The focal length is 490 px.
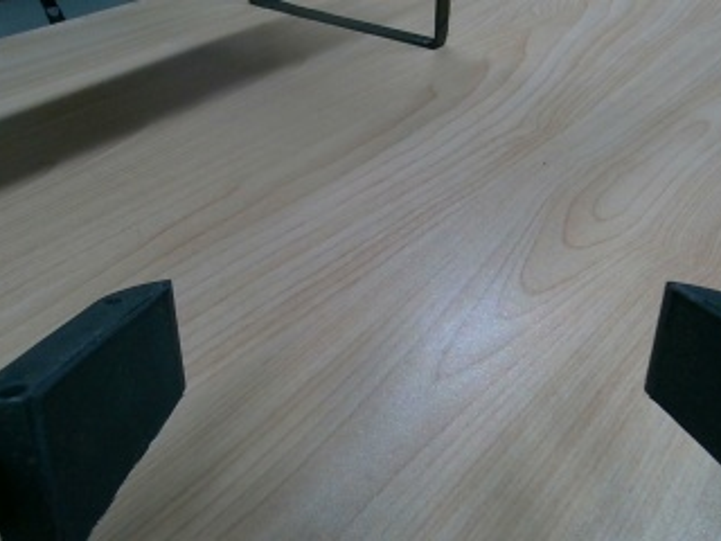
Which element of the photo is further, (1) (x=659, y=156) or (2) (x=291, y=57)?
(2) (x=291, y=57)

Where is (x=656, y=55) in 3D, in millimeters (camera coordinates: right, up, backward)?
(131, 95, -213)

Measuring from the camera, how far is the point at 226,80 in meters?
0.216

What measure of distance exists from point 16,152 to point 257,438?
0.155 meters

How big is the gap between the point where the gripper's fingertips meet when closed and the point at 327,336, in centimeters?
2.0

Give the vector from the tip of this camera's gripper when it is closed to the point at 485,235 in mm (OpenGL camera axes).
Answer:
(23, 17, -17)

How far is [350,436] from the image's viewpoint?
0.091 meters

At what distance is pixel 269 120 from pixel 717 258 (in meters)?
0.150

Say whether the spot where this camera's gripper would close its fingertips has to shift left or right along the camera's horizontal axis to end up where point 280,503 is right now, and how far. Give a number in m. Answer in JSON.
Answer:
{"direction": "left", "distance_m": 0.024}

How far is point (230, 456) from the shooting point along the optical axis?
0.089 m

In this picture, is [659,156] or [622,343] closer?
[622,343]

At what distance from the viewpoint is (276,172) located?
15.8 centimetres

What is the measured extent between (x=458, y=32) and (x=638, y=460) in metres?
0.223

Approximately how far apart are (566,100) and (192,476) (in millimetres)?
179

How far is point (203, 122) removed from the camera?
0.187m

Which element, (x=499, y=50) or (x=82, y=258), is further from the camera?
(x=499, y=50)

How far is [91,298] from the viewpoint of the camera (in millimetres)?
120

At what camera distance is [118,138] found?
181 mm

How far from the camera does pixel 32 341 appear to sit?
11.0 cm

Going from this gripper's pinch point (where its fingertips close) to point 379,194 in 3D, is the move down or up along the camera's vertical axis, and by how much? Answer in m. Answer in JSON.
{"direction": "up", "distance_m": 0.030}

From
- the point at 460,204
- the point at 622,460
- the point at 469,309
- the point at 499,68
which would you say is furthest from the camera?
the point at 499,68

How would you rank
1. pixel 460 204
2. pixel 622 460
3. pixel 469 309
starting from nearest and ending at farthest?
pixel 622 460 → pixel 469 309 → pixel 460 204

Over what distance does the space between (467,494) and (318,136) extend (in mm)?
130

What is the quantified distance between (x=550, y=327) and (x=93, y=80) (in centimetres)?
22.6

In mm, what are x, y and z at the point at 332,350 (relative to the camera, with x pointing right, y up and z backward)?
(-6, -17, -105)

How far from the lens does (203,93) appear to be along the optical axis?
0.681 ft

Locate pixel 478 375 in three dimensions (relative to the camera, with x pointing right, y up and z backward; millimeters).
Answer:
(24, -21, -99)
